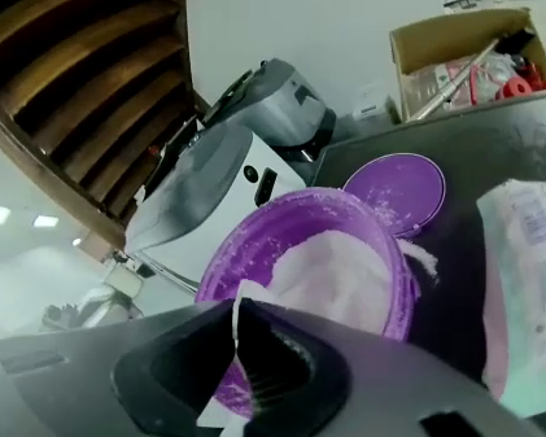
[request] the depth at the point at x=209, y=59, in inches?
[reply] 44.4 in
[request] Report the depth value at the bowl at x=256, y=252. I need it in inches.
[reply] 8.2 in
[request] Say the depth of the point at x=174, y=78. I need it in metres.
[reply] 1.191 m
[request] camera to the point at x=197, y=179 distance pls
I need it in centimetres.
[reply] 43.0 cm
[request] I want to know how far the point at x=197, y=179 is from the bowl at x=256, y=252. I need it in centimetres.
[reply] 29.9 cm
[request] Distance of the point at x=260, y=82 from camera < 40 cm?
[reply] No
